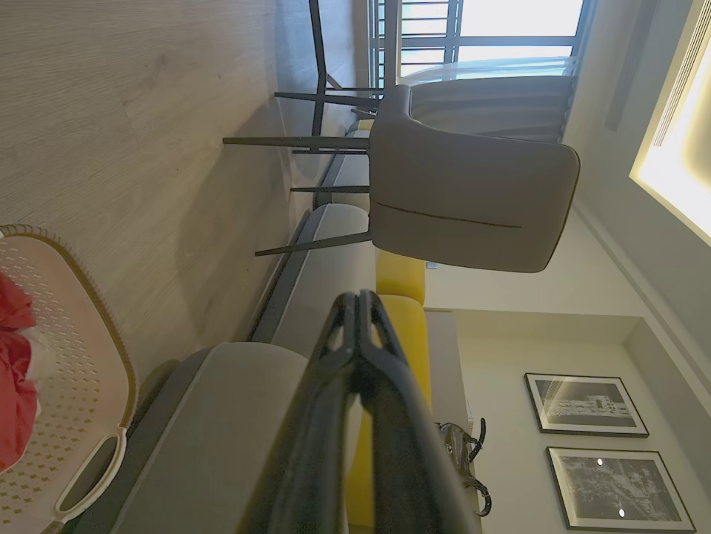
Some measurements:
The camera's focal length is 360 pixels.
The grey chair at (471, 200) and the basket at (84, 385) sit about 88.4 cm from each other.
Between point (636, 288) and the basket at (84, 385), the one that lies farther from the camera is point (636, 288).
Along the camera's viewing axis, the grey chair at (471, 200) is 95.2 cm out.
The camera sees point (591, 253) at a depth of 293.9 cm.
From the lens, point (599, 380) is about 232.1 cm away.
The range from the camera to point (256, 78) is 116.2 cm.
Point (612, 365) lies at a distance from point (186, 499) of about 277.2 cm.
Given point (278, 331) and point (612, 365), the farther one from the lens is point (612, 365).
